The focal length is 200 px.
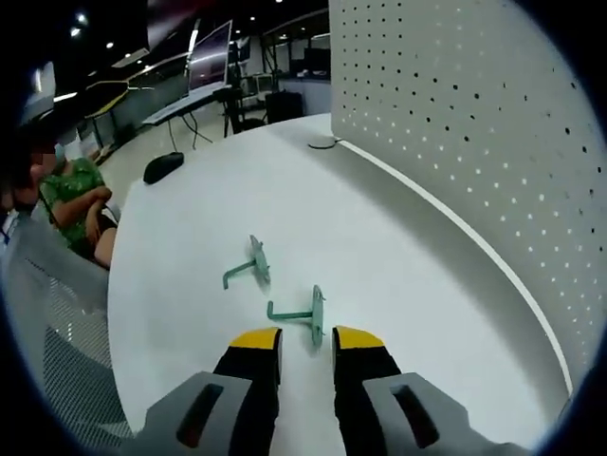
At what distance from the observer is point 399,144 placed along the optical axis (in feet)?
0.759

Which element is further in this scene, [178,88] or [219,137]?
[178,88]

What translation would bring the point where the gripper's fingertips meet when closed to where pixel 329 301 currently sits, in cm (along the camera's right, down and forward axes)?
(0.6, -0.3, 2.2)

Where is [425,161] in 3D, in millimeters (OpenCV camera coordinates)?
(148, -91, 208)

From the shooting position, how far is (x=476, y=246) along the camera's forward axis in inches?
6.84

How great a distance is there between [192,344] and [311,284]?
0.371 feet

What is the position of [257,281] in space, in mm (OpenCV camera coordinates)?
(-42, 40, 164)

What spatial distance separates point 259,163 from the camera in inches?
11.91

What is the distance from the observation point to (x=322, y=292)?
0.511 ft

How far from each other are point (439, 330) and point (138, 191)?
505 mm

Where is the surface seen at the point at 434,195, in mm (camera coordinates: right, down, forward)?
(165, -51, 217)

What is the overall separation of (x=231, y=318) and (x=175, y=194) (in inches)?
9.15

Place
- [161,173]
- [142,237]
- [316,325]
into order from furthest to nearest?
[161,173], [142,237], [316,325]

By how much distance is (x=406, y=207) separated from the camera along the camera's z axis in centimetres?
21.9

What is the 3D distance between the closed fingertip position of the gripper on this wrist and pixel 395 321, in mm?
59

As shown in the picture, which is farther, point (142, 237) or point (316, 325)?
point (142, 237)

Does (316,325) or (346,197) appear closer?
(316,325)

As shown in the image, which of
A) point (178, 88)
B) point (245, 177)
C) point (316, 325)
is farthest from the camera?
point (178, 88)

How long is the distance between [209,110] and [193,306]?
15.204 ft

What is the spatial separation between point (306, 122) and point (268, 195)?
1.019ft

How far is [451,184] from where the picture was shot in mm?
186

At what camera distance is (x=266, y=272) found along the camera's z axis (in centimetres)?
15.5

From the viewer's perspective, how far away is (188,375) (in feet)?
0.346

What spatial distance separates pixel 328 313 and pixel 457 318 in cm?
11.6

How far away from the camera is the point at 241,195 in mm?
247

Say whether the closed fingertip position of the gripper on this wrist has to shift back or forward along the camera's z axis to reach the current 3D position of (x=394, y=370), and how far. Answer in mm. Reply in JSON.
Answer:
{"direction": "back", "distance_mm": 68}

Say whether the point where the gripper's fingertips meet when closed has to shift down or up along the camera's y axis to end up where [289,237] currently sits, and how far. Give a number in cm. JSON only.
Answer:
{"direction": "up", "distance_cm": 5.2}
